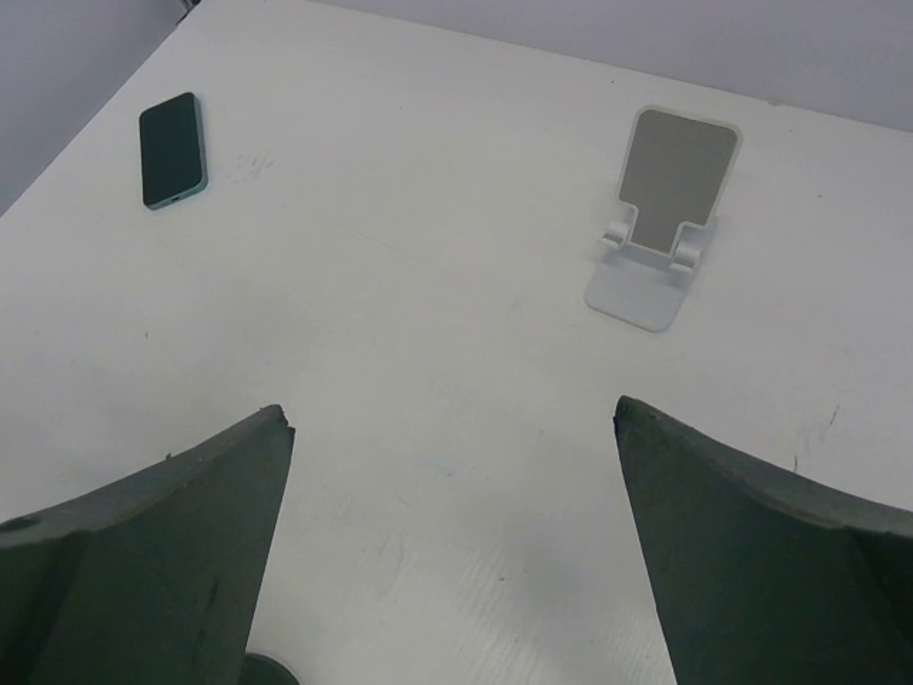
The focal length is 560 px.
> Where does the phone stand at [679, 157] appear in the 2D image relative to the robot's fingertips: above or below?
The phone stand at [679, 157] appears above the robot's fingertips in the 2D image.
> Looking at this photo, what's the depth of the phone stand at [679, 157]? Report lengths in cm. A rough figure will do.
34 cm or so.
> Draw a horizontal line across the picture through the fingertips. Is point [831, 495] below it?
Yes.
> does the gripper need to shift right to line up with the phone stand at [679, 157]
yes
